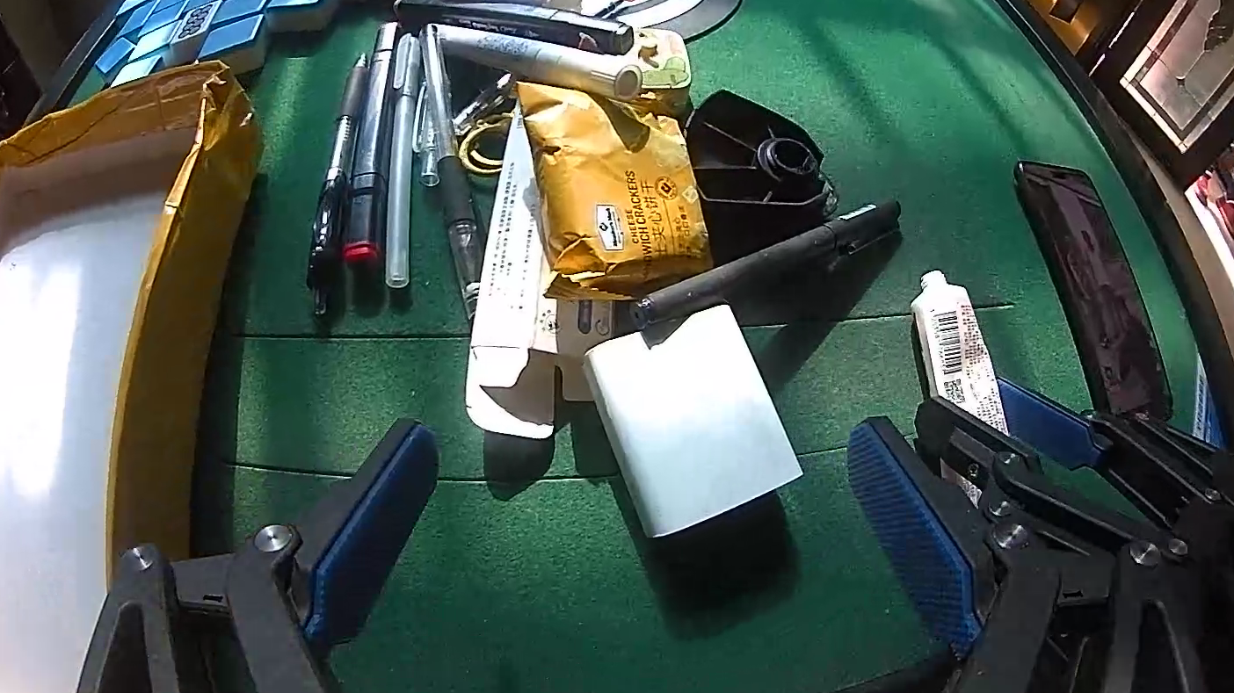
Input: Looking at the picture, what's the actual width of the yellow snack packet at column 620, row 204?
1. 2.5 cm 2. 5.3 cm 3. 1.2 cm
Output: 2.
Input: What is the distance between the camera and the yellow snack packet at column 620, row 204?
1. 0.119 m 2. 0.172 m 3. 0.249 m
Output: 2.
